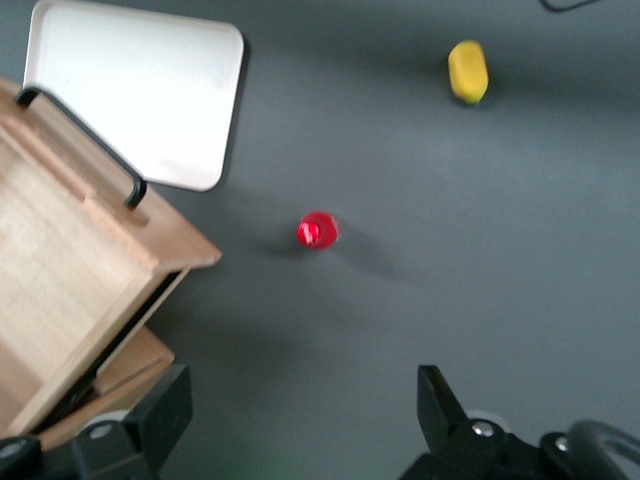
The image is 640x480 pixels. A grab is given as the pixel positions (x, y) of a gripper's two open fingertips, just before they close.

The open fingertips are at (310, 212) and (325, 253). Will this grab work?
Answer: Yes

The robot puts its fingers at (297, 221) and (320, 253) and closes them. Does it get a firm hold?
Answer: Yes

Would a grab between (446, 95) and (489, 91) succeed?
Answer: Yes

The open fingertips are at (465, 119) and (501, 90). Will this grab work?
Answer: No

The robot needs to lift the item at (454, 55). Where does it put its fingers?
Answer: [[437, 87], [494, 67]]

